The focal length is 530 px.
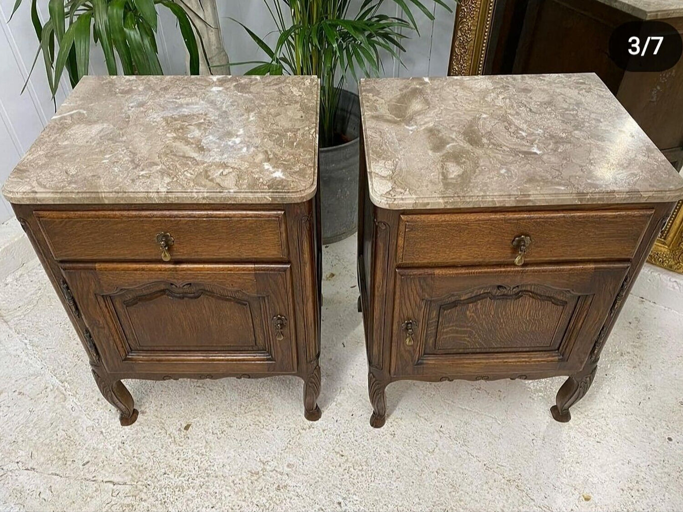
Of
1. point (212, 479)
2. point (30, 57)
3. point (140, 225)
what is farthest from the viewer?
point (30, 57)

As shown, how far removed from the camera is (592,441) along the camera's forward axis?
1231 millimetres

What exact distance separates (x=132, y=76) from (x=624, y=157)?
959mm

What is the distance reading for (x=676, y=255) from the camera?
145cm

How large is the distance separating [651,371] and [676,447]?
214mm

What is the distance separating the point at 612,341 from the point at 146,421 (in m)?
1.23

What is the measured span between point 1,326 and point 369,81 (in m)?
1.21

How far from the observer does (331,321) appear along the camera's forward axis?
150cm

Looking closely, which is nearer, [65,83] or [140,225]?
[140,225]

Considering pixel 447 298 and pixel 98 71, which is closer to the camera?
pixel 447 298

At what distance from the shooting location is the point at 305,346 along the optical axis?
3.49 feet

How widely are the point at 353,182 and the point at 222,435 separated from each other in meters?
0.81

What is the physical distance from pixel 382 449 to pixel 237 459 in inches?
12.9

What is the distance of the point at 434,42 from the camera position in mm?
1617

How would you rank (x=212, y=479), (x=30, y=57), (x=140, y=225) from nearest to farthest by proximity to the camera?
(x=140, y=225) < (x=212, y=479) < (x=30, y=57)

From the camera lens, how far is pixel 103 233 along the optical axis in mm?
862

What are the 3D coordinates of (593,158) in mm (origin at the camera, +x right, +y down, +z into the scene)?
(419, -162, 881)

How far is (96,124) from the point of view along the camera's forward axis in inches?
38.2

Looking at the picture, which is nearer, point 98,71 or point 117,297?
point 117,297

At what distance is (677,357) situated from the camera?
1415 mm

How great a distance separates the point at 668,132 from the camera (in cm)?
133

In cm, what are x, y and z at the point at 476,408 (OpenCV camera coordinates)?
(33, 37, 129)

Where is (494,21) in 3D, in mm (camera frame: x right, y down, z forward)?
(404, -621, 1404)
